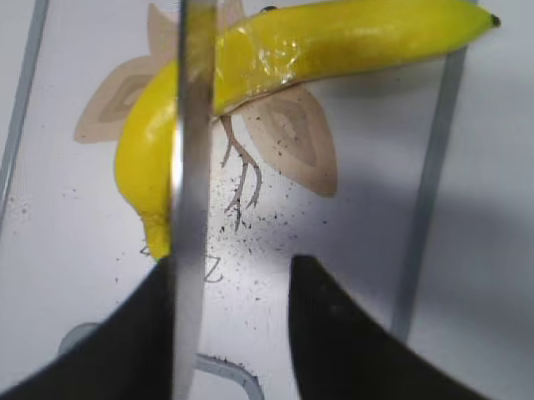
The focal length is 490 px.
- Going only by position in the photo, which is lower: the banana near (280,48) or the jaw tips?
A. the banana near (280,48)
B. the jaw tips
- B
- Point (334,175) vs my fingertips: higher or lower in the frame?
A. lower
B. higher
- B
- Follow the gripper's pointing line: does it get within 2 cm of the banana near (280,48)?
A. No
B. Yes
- A
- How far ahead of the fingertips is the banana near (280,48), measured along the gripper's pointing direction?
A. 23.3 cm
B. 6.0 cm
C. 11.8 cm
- C
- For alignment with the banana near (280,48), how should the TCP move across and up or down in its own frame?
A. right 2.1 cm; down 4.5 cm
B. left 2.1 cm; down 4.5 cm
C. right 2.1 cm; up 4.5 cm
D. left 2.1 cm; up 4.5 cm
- C
